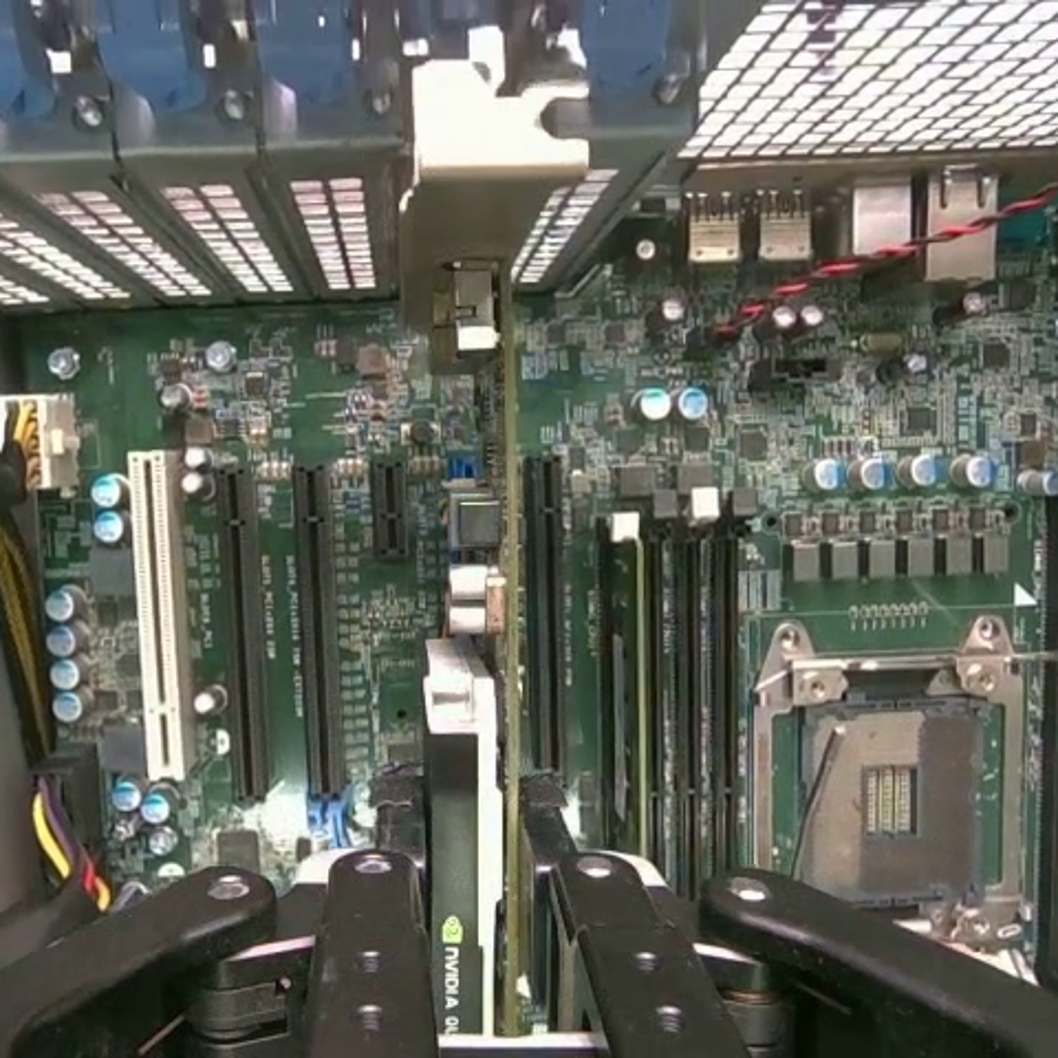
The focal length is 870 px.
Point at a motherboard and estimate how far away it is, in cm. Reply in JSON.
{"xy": [785, 516], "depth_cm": 23.6}
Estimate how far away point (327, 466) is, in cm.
23.4
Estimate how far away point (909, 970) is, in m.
0.08
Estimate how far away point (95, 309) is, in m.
0.23
